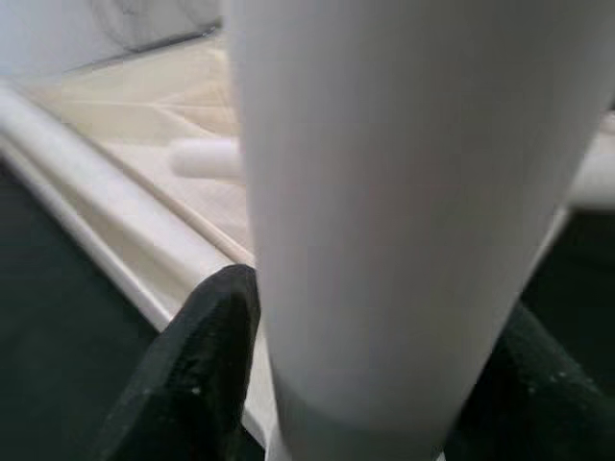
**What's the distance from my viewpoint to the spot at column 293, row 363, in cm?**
Looks like 6.3cm.

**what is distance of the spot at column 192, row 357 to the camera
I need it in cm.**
Roughly 6.2cm from the viewpoint.

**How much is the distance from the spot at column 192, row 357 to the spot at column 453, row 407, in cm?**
That's roughly 4.3cm.

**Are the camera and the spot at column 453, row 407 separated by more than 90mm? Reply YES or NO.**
NO

